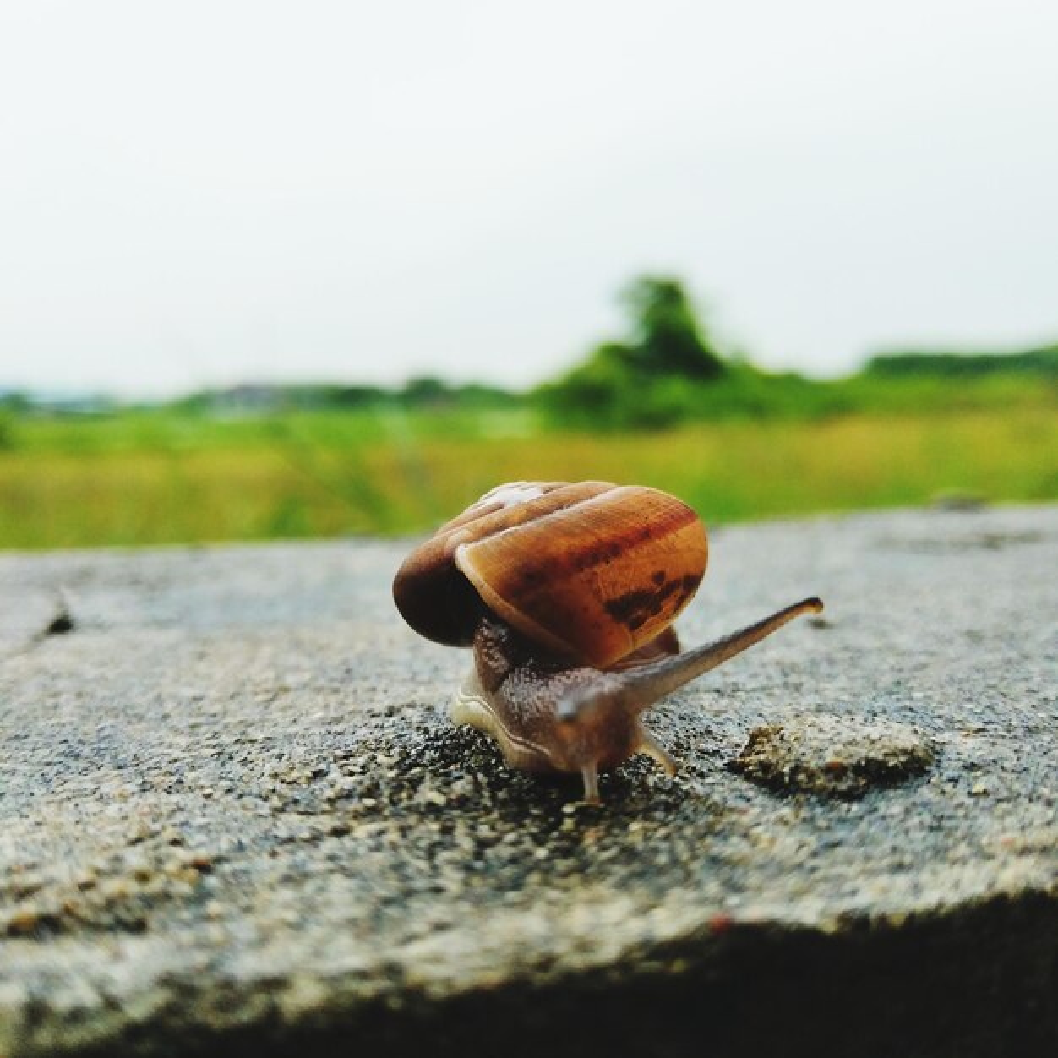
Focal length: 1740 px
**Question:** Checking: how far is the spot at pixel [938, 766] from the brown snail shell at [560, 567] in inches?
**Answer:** 1.5 inches

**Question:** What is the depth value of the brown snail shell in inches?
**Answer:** 5.9 inches

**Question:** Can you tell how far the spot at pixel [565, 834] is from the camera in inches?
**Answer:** 5.5 inches

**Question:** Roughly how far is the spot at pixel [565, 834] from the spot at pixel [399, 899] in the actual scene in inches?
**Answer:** 0.6 inches

